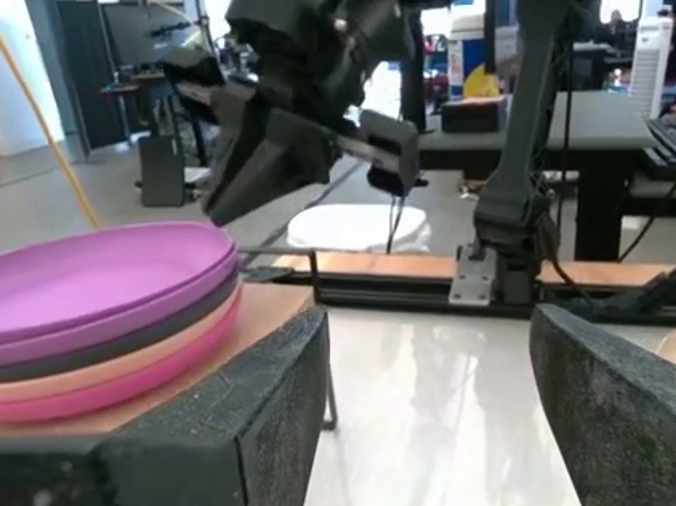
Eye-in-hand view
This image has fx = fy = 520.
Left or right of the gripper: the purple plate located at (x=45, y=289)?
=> To grasp the purple plate located at (x=45, y=289), the jaws have to slide left.
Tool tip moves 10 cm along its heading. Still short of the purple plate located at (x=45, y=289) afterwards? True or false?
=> True
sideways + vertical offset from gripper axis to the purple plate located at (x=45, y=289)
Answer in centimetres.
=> The in-plane displacement from the gripper axis to the purple plate located at (x=45, y=289) amounts to 25.4 cm left and 9.9 cm down.
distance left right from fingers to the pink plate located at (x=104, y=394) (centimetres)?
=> With respect to the gripper tips, the lateral displacement of the pink plate located at (x=104, y=394) is 16.3 cm left.
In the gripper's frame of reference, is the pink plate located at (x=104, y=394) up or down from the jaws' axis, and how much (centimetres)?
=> In the gripper's own frame, the vertical correction needed to align with the pink plate located at (x=104, y=394) is 11.6 cm down.
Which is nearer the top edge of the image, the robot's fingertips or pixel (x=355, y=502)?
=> The robot's fingertips are nearer the top of the image than pixel (x=355, y=502).
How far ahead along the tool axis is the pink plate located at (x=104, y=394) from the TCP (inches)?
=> For the fingertips to be even with the pink plate located at (x=104, y=394), the arm must advance 5.5 in.
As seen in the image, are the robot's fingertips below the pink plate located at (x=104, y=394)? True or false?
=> False.
